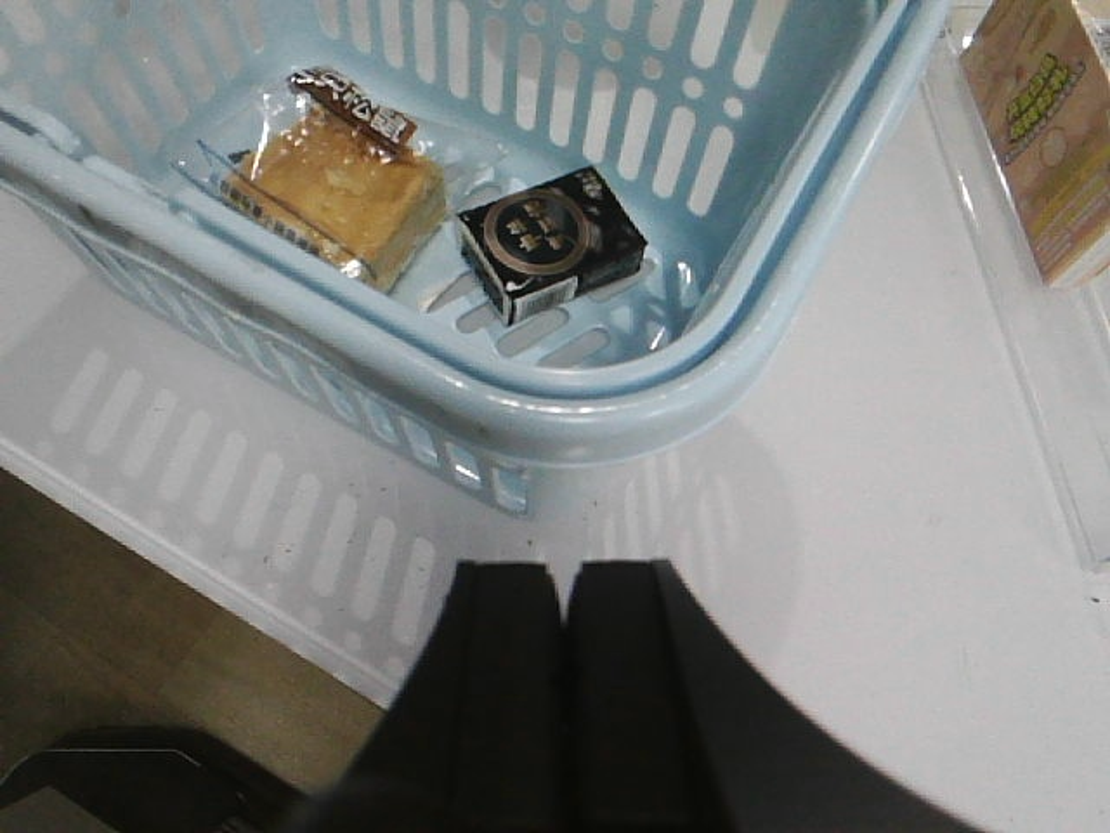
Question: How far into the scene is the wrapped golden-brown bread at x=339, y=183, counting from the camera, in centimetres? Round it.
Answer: Roughly 38 centimetres from the viewpoint.

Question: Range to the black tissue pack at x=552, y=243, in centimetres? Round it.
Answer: That's 40 centimetres.

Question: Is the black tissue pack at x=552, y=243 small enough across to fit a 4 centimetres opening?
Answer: No

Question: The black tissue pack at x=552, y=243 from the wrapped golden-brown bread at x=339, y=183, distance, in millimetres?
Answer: Somewhere around 99 millimetres.

